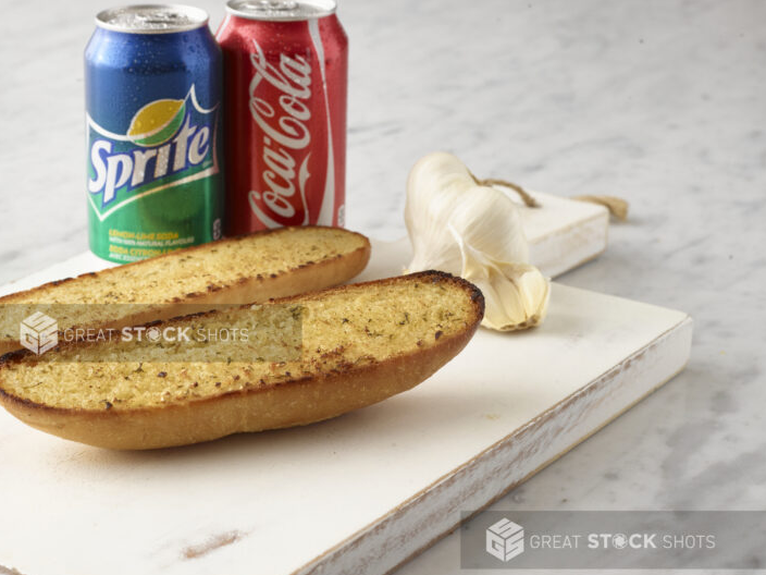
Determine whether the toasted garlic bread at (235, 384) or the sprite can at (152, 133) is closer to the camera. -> The toasted garlic bread, by the look of it.
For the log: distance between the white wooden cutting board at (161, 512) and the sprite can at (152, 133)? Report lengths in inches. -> roughly 10.3 inches
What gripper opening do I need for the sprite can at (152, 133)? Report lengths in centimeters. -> About 6.5 centimeters, judging by the image.
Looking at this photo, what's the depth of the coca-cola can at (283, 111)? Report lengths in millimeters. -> Estimated at 1069 millimeters.
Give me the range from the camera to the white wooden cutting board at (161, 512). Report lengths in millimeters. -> Looks like 852 millimeters.
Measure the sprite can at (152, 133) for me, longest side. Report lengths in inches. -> It's 4.9 inches long.
